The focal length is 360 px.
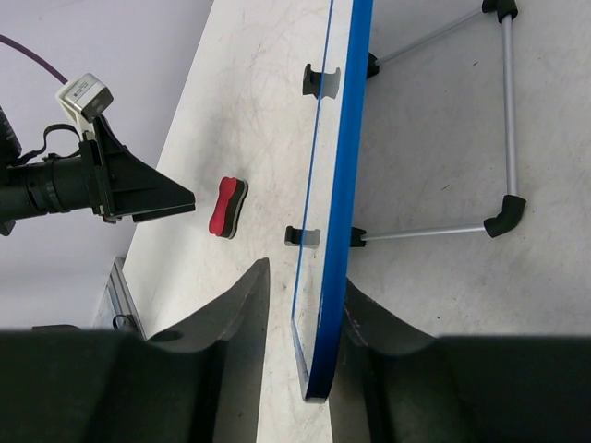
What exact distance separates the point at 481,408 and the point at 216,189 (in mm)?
489

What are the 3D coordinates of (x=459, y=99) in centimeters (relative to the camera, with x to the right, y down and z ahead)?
(10.8, -8.4, 23.7)

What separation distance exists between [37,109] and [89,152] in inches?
15.58

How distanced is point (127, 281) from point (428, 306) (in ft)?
2.16

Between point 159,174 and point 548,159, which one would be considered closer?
point 548,159

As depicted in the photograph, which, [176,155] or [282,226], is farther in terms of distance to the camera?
[176,155]

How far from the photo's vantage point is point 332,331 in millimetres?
85

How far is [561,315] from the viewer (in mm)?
172

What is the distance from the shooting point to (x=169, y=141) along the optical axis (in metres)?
0.70

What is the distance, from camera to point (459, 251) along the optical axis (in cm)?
21.7

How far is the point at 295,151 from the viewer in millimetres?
371

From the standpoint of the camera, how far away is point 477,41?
0.23 meters

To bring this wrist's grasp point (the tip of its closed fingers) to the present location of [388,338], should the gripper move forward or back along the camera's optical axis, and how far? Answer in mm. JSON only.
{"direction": "back", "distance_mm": 75}

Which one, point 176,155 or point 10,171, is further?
point 176,155

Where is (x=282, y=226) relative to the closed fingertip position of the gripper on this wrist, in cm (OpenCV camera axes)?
(-1.3, -1.7, 21.3)

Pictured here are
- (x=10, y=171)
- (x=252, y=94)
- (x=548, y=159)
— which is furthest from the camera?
(x=252, y=94)

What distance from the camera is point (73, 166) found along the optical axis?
1.200 ft

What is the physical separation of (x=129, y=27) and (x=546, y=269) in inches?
29.95

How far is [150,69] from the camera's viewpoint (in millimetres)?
707

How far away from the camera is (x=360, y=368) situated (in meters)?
0.05

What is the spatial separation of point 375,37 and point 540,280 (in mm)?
239

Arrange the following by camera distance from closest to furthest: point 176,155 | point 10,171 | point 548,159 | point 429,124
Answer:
point 548,159
point 429,124
point 10,171
point 176,155

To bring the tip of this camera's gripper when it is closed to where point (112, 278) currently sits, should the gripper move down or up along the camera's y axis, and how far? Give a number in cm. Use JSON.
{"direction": "down", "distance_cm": 9.8}

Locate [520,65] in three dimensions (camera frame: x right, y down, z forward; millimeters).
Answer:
(132, -95, 211)

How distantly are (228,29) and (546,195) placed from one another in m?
0.56

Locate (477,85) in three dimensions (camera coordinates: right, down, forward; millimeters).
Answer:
(116, -91, 229)

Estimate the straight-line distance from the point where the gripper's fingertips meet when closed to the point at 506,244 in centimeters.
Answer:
12.7
